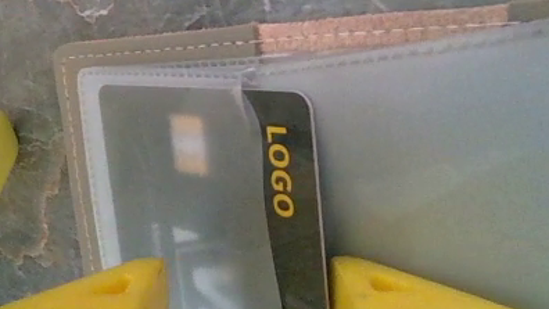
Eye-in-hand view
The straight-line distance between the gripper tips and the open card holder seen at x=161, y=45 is 54mm.
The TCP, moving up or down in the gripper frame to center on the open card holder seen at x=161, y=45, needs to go 26mm up.
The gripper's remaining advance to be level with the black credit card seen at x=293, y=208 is 8mm.
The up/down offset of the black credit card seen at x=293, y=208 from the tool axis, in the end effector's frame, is 9mm up.
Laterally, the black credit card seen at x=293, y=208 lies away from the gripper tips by 8mm right.
